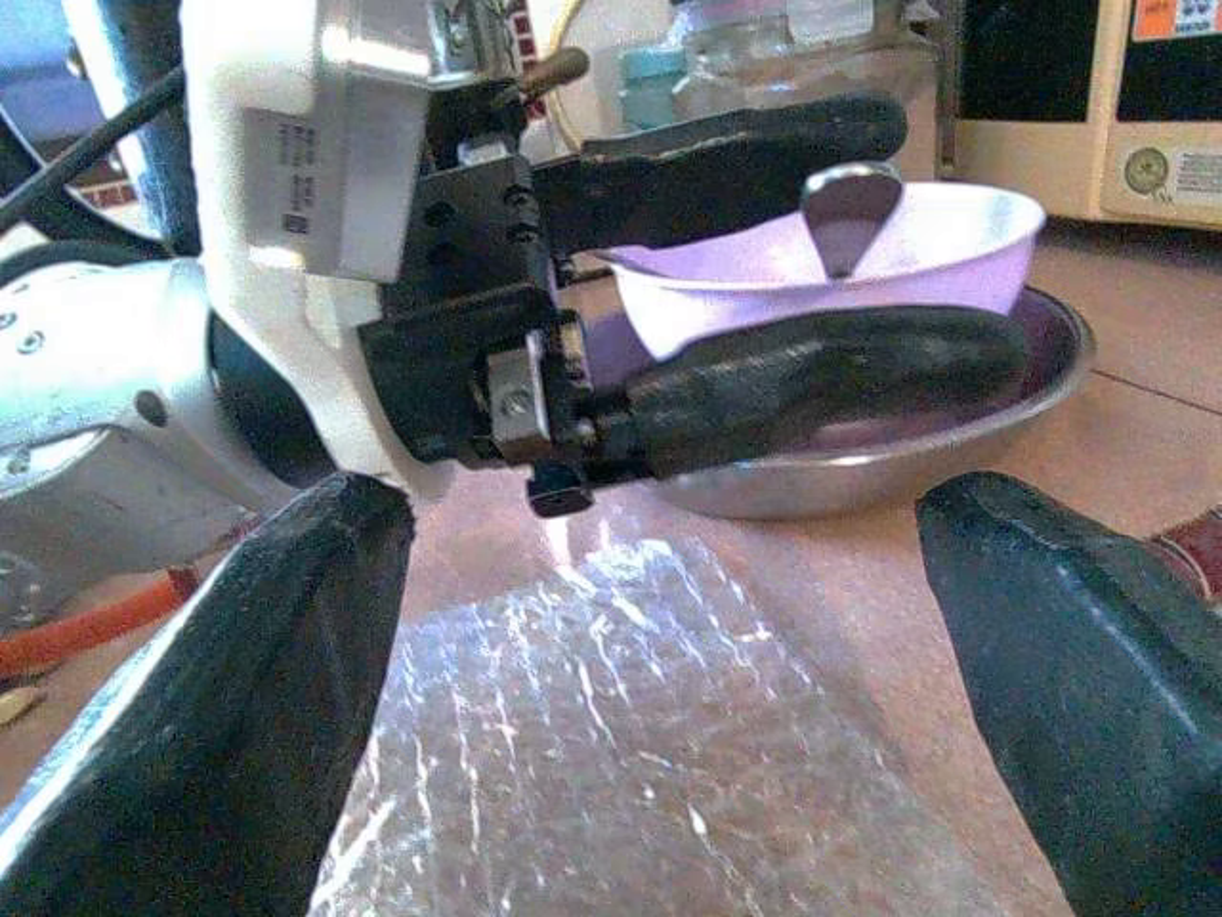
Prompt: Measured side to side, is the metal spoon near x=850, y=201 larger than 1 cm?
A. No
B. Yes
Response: B.

